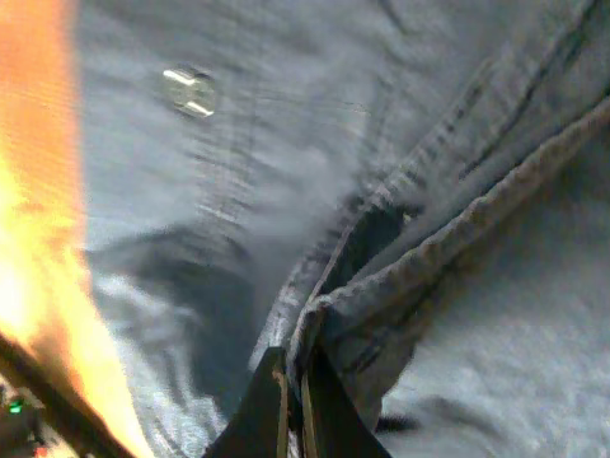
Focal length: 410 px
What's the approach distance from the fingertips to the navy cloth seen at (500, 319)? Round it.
About 0.05 metres.
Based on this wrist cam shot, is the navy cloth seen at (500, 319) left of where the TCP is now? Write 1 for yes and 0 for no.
0
